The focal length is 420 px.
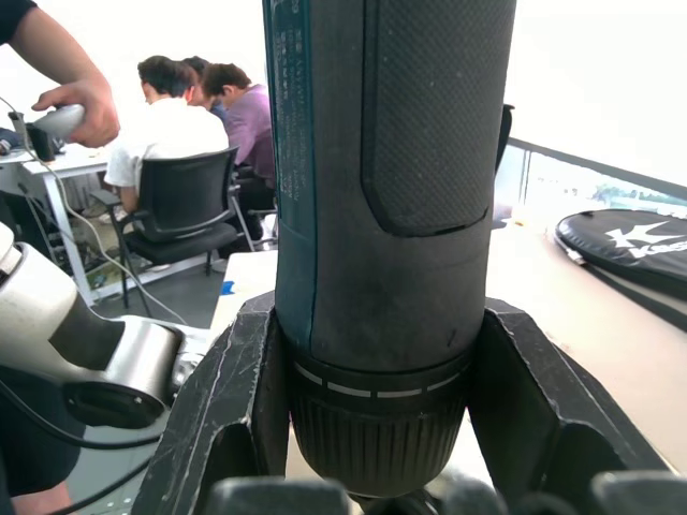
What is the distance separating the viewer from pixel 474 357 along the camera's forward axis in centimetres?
7.9

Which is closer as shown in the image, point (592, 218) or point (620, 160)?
point (592, 218)

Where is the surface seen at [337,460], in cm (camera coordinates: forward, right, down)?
(8.2, -0.2, 4.0)

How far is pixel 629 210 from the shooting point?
74.7 centimetres

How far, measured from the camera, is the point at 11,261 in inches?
9.93

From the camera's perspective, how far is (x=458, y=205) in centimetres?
6.3

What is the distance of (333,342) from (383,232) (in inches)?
0.82

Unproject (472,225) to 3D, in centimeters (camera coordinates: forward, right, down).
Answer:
(6.5, 2.0, -0.5)

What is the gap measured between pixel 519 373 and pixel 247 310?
5.0cm

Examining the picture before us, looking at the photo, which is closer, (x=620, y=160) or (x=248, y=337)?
(x=248, y=337)

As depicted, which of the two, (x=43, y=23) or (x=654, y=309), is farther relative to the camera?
(x=43, y=23)

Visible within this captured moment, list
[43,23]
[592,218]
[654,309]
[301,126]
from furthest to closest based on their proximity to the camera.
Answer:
[592,218]
[43,23]
[654,309]
[301,126]

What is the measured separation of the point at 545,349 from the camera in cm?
6.8

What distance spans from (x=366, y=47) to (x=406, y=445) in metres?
0.067

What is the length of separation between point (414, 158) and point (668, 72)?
1.132 m

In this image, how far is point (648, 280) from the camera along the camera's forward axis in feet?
1.808

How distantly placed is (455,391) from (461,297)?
0.065 feet

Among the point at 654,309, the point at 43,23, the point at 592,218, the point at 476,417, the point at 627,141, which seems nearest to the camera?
the point at 476,417

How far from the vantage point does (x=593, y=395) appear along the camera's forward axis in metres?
0.060

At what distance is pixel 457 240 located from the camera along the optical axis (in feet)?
0.212

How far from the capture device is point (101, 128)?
59.3cm

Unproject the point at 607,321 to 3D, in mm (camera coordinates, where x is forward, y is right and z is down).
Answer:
(498, 311, 78)
